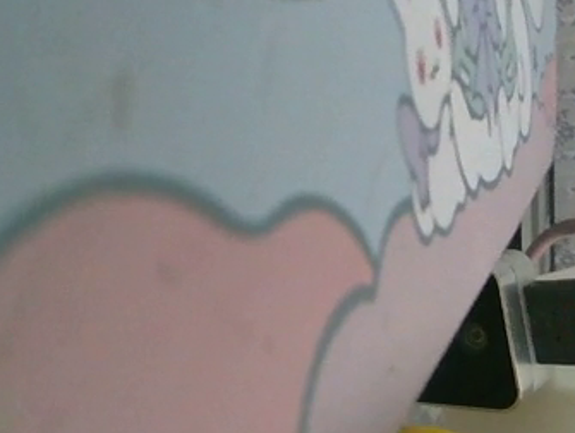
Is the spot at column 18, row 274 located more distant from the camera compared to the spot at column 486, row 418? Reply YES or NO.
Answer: NO.
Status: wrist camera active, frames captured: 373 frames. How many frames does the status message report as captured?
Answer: 373 frames
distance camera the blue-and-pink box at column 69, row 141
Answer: The blue-and-pink box at column 69, row 141 sits about 48 mm away.
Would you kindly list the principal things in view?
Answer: A surface printed with a pastel cartoon design and a black item with a silver edge are visible.
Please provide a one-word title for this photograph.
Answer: Cartoon
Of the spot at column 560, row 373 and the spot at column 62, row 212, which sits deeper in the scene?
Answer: My answer is the spot at column 560, row 373.
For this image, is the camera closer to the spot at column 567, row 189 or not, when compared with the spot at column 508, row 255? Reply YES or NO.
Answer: NO.
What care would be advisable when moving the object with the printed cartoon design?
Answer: Avoid scratching its printed surface.
